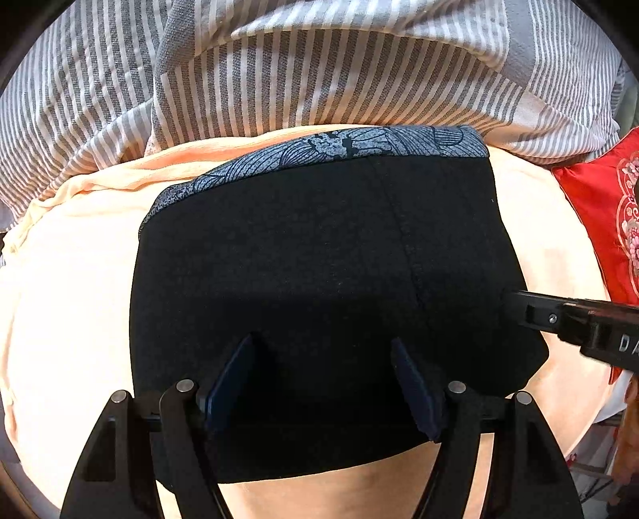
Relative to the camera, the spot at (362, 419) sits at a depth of 0.110 meters.
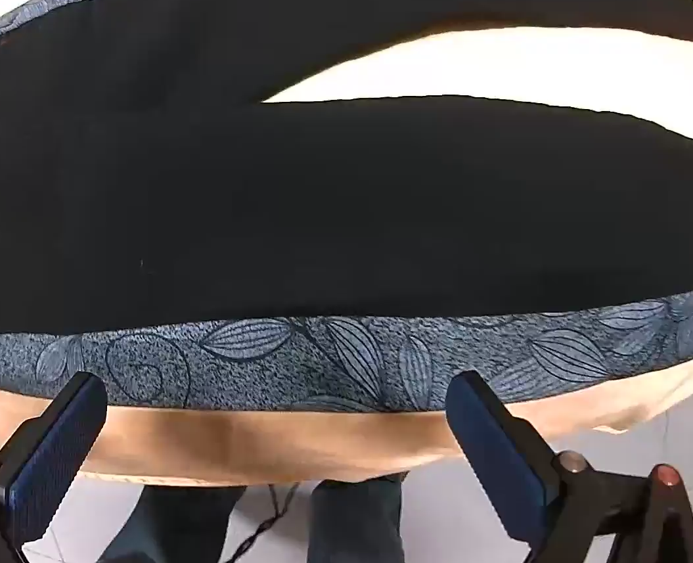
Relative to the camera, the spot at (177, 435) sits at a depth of 0.209 meters.
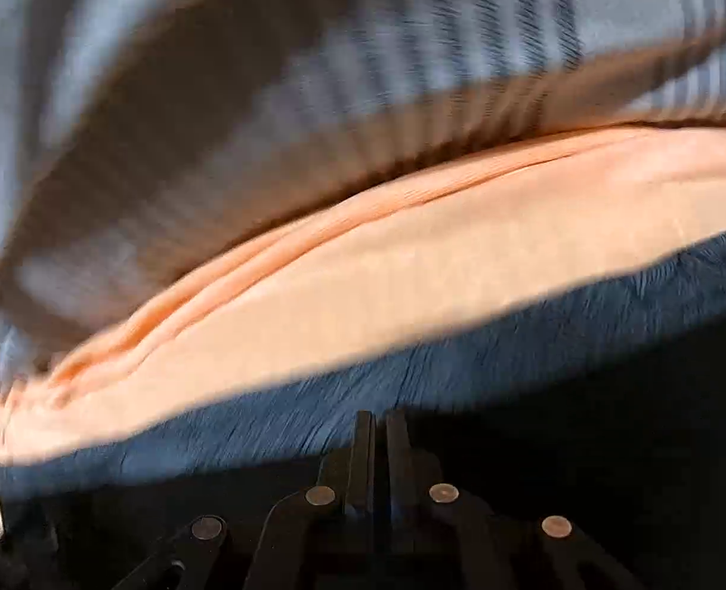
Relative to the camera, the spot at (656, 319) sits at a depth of 0.101 meters.
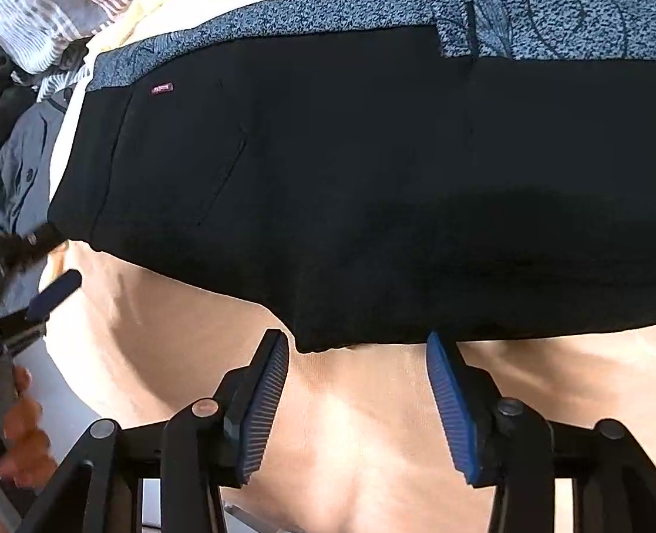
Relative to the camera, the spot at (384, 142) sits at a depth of 0.167 meters.
